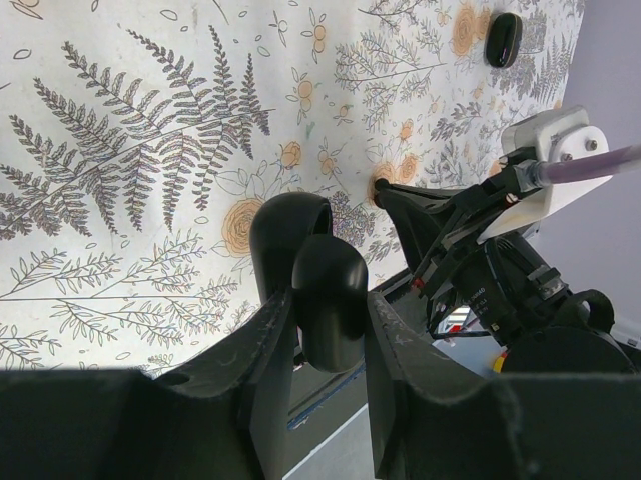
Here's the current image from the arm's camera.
- farther item, the surface at (433, 225) vs the surface at (201, 236): surface at (433, 225)
- far object the surface at (58, 284) vs the surface at (228, 156): surface at (228, 156)
- the surface at (160, 300) vs the surface at (72, 146) nearer: surface at (72, 146)
